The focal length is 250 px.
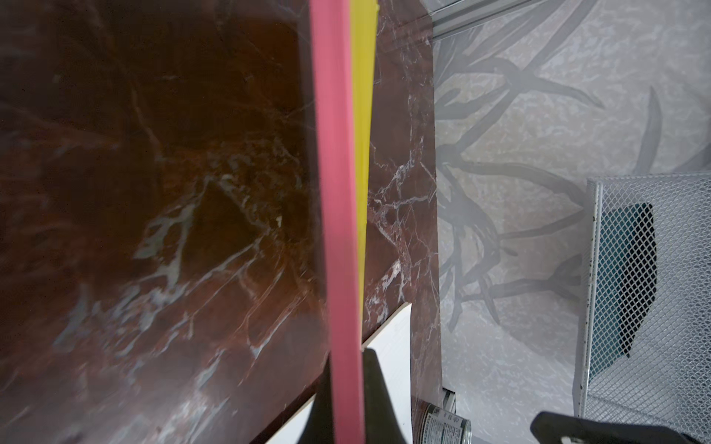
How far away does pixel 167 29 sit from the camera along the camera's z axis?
0.357 feet

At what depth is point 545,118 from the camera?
406 mm

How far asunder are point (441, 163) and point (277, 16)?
0.422 m

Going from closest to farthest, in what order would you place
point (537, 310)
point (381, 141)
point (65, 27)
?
1. point (65, 27)
2. point (381, 141)
3. point (537, 310)

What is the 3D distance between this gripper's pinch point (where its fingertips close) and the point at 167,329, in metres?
0.085

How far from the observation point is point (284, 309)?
6.51 inches

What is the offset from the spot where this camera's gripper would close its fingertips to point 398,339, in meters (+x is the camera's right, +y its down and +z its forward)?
(0.055, 0.087, 0.212)

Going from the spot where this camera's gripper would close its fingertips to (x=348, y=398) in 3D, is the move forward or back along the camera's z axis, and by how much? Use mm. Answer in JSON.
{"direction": "back", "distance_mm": 49}

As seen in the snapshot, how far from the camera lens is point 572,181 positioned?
0.403 meters

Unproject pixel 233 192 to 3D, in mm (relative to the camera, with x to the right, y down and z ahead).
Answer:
(-65, -14, 135)

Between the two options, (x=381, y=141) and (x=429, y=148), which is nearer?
(x=381, y=141)

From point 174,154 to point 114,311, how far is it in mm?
65

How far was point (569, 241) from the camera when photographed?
418mm

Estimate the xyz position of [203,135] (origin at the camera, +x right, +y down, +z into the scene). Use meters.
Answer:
(-0.073, -0.039, 0.122)

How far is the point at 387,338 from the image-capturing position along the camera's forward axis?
282 millimetres

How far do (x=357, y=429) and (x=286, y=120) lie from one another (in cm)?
15.7

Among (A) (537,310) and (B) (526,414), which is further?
(B) (526,414)

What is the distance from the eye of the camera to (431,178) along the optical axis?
0.413 meters

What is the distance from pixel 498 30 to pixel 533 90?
112 mm

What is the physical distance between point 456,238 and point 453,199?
0.254 feet

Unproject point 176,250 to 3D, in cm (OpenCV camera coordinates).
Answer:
(-8.1, 1.3, 11.4)

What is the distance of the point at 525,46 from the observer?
40.4 centimetres

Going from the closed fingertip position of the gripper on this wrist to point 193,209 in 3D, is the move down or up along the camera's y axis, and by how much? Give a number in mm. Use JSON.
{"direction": "up", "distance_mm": 56}

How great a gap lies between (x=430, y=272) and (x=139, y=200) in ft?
1.303

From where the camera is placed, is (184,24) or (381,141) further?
(381,141)

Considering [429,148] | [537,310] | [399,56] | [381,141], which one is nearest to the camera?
[381,141]

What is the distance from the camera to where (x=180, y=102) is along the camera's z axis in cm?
11.4
